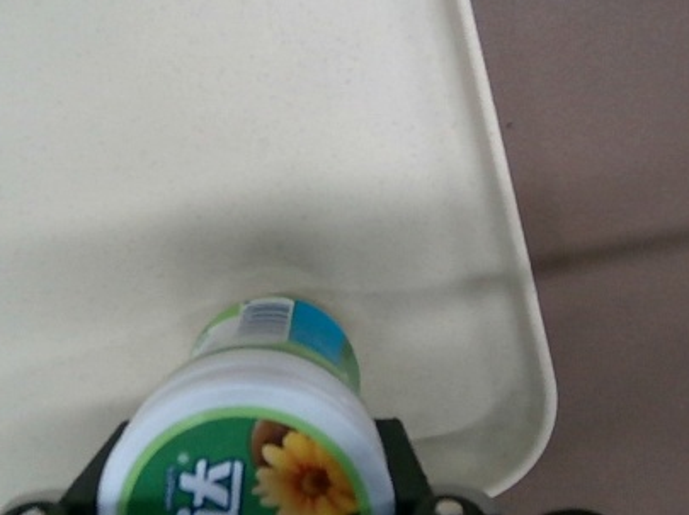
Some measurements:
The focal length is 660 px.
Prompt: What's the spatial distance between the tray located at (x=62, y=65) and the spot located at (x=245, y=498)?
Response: It comes to 0.140 metres.

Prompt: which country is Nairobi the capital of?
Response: Kenya

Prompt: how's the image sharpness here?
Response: A bit soft and grainy

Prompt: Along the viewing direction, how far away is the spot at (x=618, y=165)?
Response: Depth: 0.193 metres.

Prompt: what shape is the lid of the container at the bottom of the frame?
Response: Round

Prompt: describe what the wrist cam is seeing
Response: A white container with a green label and a yellow flower on its lid is at the bottom of the frame, between dark gripper fingers. Behind it is an off-white tray with a rounded corner, sitting on a brownish surface.

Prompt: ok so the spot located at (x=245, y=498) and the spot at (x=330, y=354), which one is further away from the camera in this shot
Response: The spot at (x=330, y=354) is further.

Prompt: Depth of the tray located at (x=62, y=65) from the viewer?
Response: The depth is 0.190 metres.

